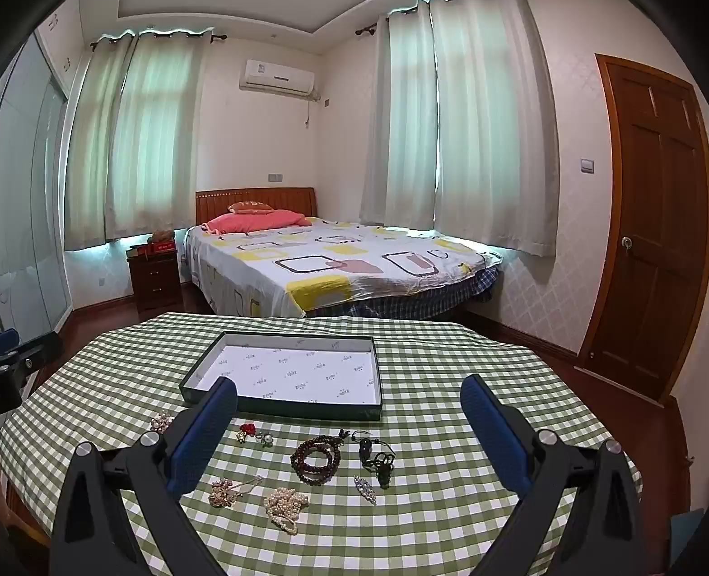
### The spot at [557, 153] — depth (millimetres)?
1192 millimetres

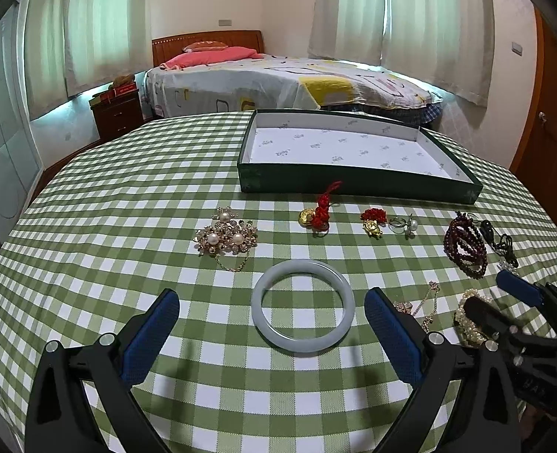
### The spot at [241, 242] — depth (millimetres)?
183 millimetres

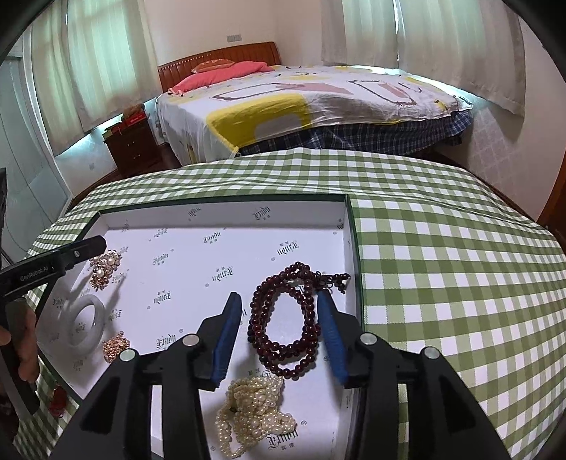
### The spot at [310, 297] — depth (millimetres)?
146 millimetres

